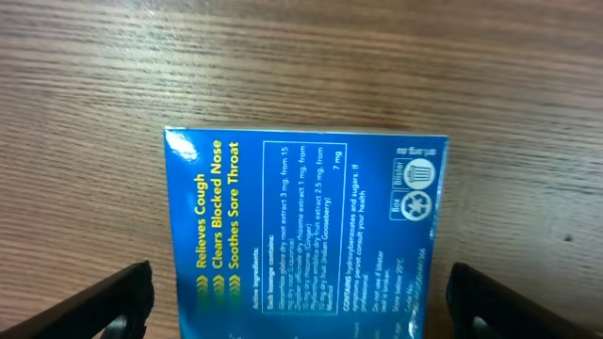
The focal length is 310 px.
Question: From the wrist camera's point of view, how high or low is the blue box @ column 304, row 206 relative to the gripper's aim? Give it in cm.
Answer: 2.4 up

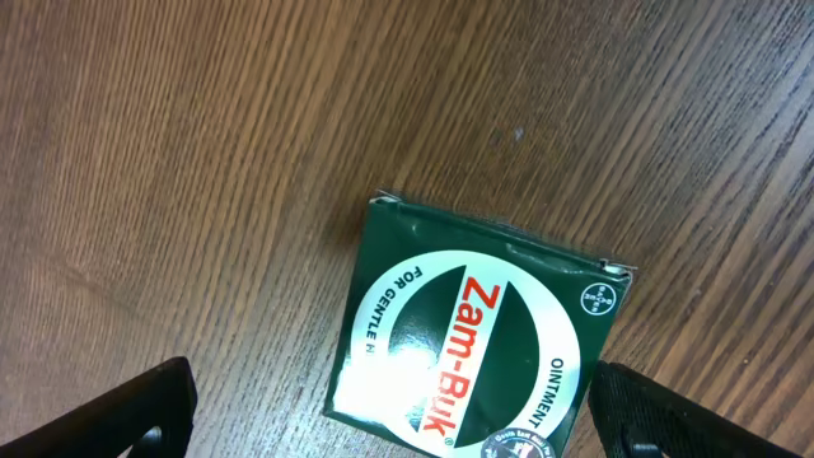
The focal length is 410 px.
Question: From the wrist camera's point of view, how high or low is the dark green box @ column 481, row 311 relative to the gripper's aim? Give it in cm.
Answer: 1.3 up

